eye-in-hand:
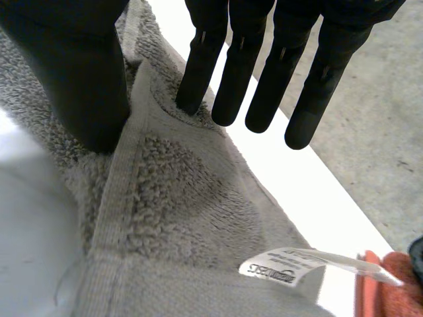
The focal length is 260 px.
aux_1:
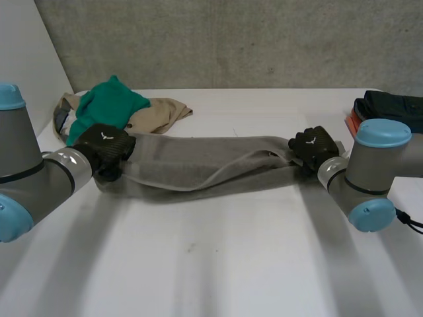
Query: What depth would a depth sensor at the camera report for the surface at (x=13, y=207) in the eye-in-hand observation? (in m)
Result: Depth: 0.112 m.
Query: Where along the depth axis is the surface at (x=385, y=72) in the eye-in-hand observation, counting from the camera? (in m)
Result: Depth: 0.454 m.
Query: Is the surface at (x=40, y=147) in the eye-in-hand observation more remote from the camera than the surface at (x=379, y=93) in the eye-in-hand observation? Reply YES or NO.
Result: NO
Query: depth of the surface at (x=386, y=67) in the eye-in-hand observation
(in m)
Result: Approximately 0.453 m.
